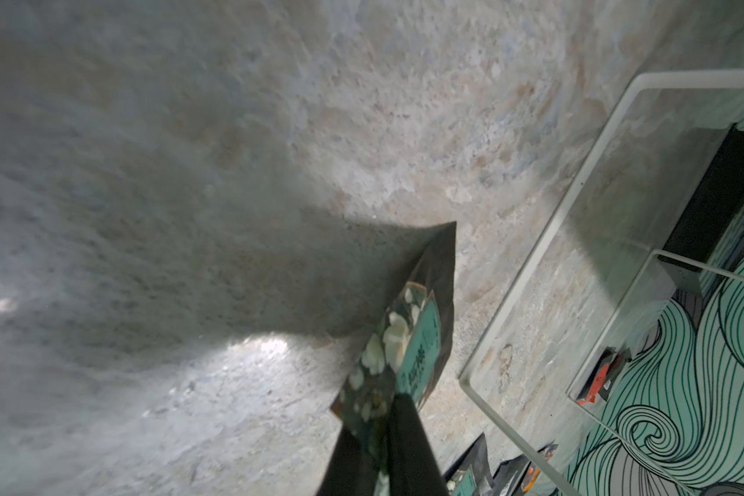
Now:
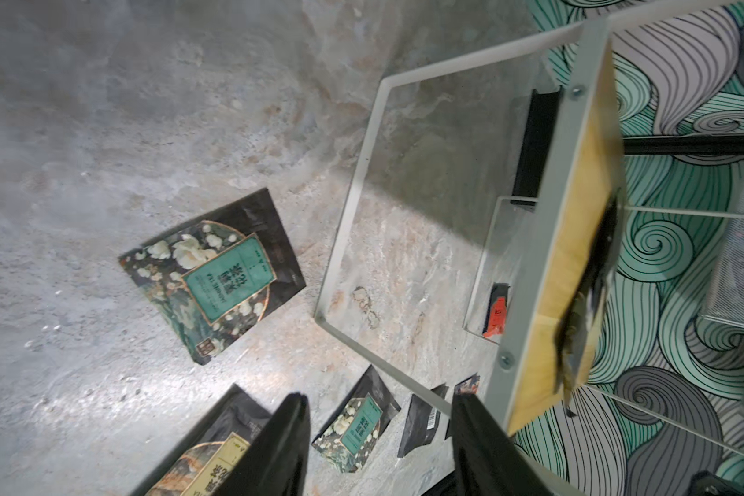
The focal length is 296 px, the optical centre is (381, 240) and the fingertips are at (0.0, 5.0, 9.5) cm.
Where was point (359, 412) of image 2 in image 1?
[458, 487]
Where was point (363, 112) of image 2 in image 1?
[601, 117]
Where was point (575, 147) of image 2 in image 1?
out of view
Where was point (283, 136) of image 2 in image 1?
[521, 133]
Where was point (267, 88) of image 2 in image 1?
[533, 55]
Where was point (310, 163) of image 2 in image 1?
[530, 178]
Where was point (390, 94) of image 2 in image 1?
[634, 100]
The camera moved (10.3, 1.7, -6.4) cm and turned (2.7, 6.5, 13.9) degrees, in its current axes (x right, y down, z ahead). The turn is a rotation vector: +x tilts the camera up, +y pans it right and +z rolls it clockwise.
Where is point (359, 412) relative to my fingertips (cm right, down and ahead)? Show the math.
Same point in image 1: (458, 487)
Lens distortion: small
Corrected for the turn = (458, 487) rotated by (-2.7, -6.5, -13.9) degrees = (484, 480)
Shift in x = 484 - 359 = 125 px
Pixels from centre = 484 - 381 = 103 px
Depth = (focal length * move right - pixels from centre * move ahead) / shift = (296 * 10.3 - 103 * (-6.4)) / 125 = (3048.8 - (-659.2)) / 125 = 3708 / 125 = 29.7 cm
Right of the camera ≈ -2.2 cm
Down from the camera ≈ 16.1 cm
From the fingertips = (right, down, depth) - fingertips = (-2.2, 16.1, 29.7) - (0.0, 5.0, 9.5) = (-2.2, 11.1, 20.2) cm
Would the fingertips close on that exact spot? no
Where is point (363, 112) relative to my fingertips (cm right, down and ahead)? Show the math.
Same point in image 1: (601, 117)
Lens distortion: small
Corrected for the turn = (601, 117) rotated by (-2.7, -6.5, -13.9) degrees = (519, 100)
Shift in x = 519 - 363 = 156 px
Pixels from centre = 519 - 381 = 138 px
Depth = (focal length * move right - pixels from centre * move ahead) / shift = (296 * 10.3 - 138 * (-6.4)) / 156 = (3048.8 - (-883.2)) / 156 = 3932 / 156 = 25.2 cm
Right of the camera ≈ -1.5 cm
Down from the camera ≈ -10.2 cm
From the fingertips = (right, down, depth) - fingertips = (-1.5, -10.2, 25.2) - (0.0, 5.0, 9.5) = (-1.5, -15.2, 15.7) cm
Would the fingertips close on that exact spot? no
